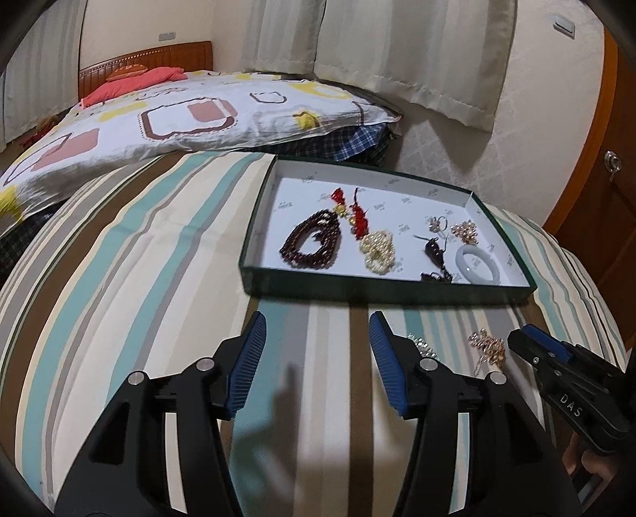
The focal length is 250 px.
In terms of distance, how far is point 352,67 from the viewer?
31.22 inches

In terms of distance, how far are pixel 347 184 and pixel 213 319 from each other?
25.9cm

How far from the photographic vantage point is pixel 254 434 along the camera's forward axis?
4.60 inches

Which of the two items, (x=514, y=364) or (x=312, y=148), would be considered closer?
(x=514, y=364)

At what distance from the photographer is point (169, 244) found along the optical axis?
0.214 metres

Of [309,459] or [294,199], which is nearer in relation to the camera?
[309,459]

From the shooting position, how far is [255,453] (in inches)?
4.24

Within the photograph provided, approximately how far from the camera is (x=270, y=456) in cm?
10.8

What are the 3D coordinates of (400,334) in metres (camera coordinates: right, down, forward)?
(0.068, 0.063, 0.185)

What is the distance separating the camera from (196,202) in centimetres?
26.7

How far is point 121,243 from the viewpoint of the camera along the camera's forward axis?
202 millimetres

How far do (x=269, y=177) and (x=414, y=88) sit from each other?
31.39 inches

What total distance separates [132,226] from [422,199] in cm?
40.4

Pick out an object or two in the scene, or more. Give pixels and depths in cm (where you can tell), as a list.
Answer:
- gold chain (487, 344)
- wooden door (608, 191)
- red knot charm (360, 217): 26.8 cm
- green tray (398, 288): 18.6 cm
- red pillow (131, 82)
- silver brooch (421, 344)

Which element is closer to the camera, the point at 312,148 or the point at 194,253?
the point at 194,253

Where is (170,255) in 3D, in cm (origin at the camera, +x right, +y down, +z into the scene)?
(-14.1, 0.0, 20.4)

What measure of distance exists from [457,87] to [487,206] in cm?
44.7

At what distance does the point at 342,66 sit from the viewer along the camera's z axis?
83.0 centimetres
